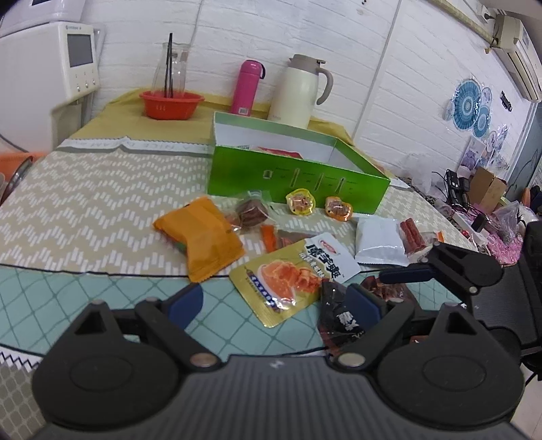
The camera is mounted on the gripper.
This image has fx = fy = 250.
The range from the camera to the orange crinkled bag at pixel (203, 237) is 0.214m.
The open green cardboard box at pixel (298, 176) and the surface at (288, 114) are 0.461m apart.
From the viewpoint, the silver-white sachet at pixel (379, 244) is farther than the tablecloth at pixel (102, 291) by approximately 0.146m.
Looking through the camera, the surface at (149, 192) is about 0.290m away.
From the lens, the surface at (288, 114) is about 0.713m away.
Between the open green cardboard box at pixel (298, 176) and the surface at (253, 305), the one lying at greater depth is the open green cardboard box at pixel (298, 176).
